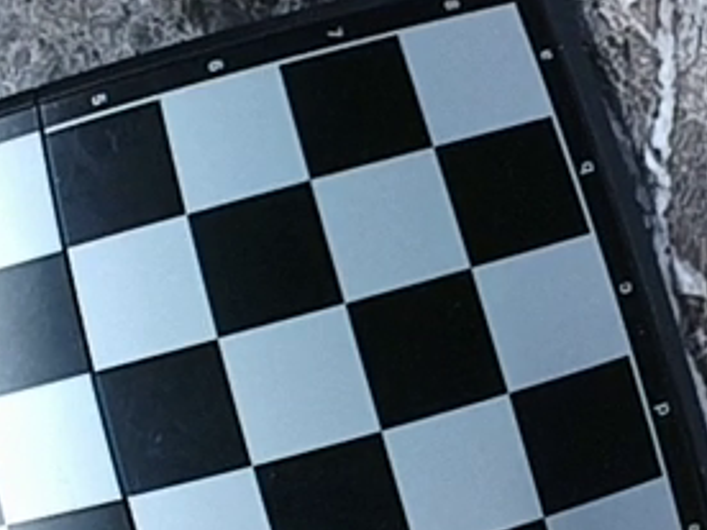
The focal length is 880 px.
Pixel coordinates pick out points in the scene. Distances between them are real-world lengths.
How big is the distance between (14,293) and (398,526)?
0.110 meters

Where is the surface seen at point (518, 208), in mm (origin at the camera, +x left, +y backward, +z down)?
(-41, -214, -14)

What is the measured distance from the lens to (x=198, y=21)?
239 millimetres

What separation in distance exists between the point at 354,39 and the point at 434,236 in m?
0.055

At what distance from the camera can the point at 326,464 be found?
0.204 m

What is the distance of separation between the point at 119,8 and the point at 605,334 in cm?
16.0

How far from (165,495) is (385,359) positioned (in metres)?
0.062

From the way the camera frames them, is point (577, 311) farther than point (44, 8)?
No

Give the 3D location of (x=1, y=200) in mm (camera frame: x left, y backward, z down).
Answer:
(91, -214, -16)

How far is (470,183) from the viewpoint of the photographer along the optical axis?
0.215 metres

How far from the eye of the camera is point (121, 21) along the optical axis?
9.40 inches

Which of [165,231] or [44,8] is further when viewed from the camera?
[44,8]

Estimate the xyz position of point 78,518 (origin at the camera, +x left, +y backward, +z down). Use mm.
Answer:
(67, -201, 62)

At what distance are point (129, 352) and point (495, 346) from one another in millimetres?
88

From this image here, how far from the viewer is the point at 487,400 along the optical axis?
206 mm

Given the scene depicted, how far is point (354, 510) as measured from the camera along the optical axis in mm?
202

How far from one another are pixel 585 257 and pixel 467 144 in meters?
0.040

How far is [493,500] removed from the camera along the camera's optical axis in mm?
202

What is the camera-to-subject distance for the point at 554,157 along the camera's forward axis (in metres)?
0.216

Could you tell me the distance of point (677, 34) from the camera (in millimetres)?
239

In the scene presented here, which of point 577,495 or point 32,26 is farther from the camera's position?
point 32,26
